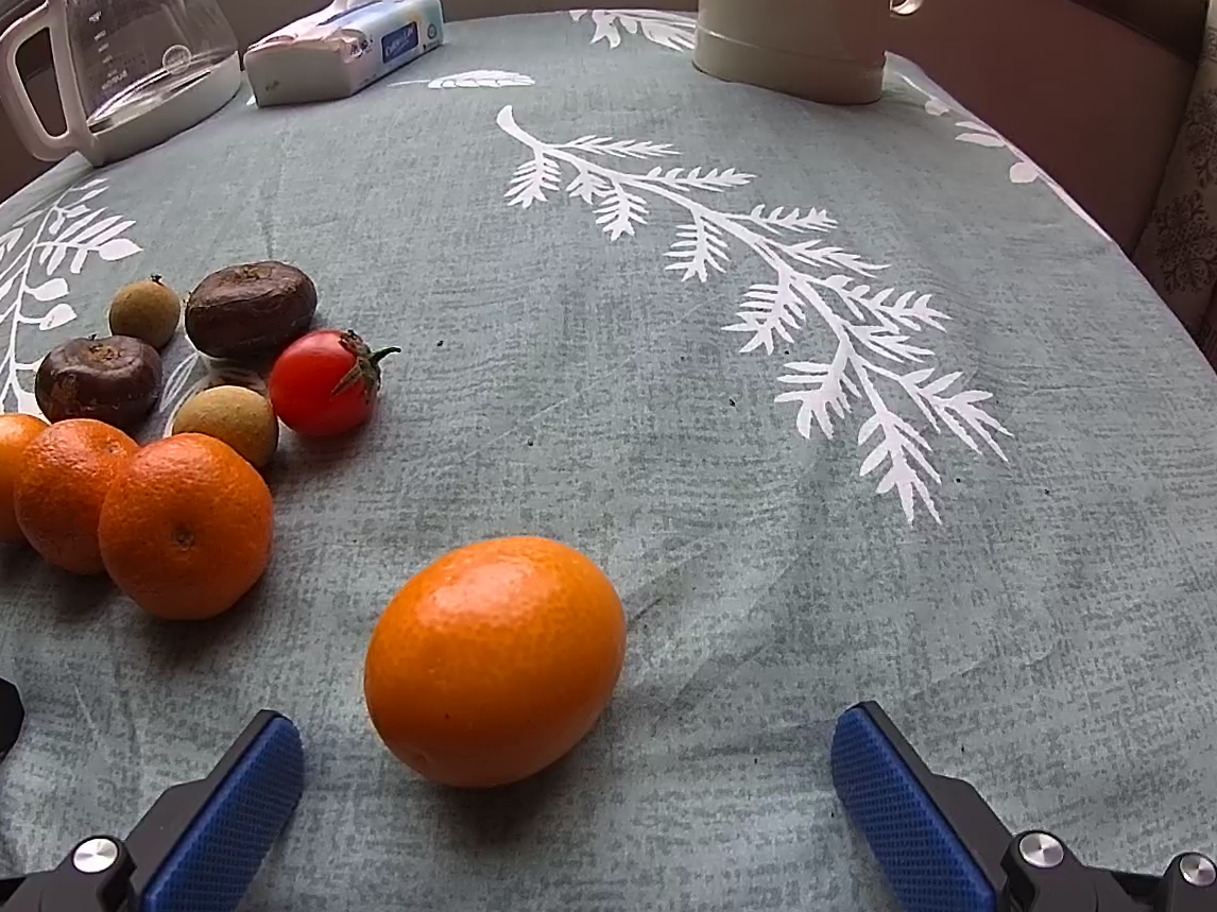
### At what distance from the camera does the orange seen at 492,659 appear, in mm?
Roughly 89 millimetres from the viewpoint.

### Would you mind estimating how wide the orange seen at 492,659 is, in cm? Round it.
Approximately 4 centimetres.

